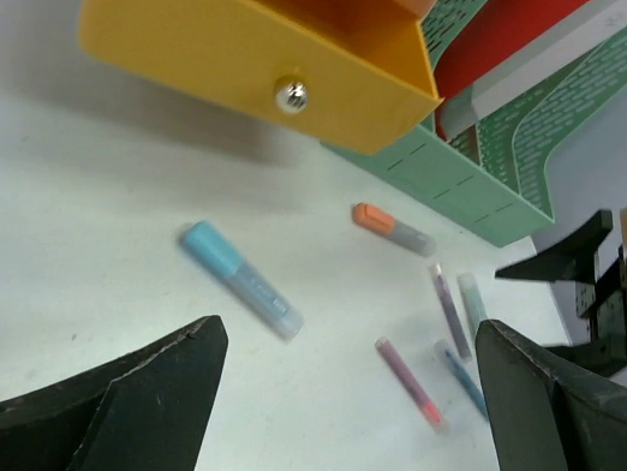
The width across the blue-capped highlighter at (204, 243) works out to 0.02 m.
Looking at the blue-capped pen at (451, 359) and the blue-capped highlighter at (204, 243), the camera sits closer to the blue-capped highlighter.
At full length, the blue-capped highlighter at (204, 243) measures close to 0.12 m.
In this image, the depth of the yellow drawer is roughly 0.27 m.
